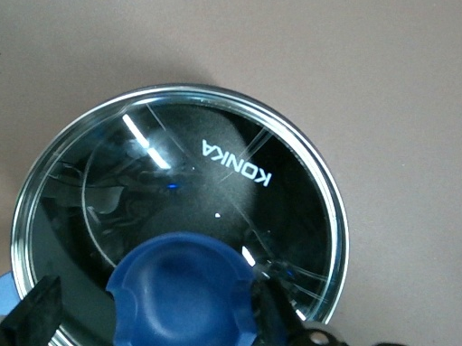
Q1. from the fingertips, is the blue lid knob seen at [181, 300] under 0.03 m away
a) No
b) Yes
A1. b

